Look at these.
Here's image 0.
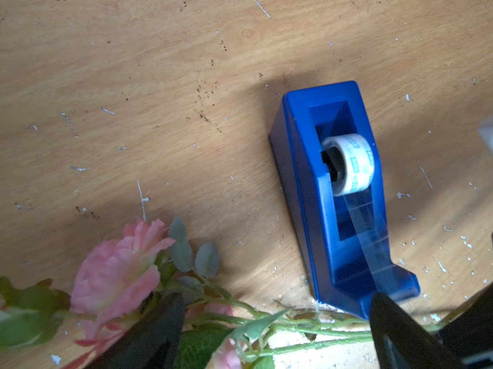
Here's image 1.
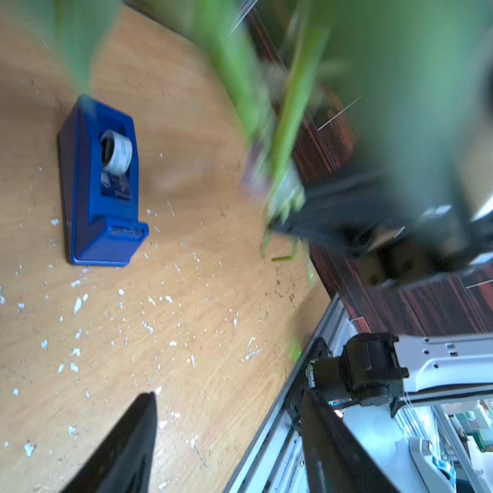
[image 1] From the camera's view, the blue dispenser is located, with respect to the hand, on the left.
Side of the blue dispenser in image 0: right.
